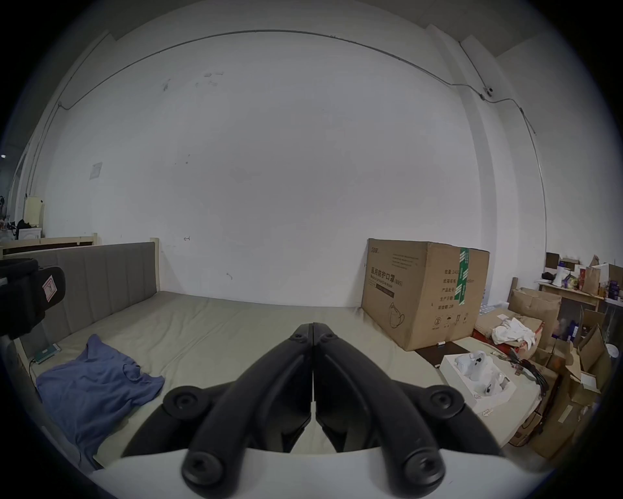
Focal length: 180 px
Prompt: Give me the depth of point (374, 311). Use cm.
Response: about 106.3 centimetres

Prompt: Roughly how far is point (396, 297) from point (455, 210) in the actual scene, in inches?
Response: about 45.1 inches

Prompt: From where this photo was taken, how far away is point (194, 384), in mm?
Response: about 379 millimetres

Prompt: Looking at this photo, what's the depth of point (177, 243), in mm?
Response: about 1077 millimetres

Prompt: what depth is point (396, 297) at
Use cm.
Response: about 85.2 centimetres

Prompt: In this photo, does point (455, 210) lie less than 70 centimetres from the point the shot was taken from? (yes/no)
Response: no

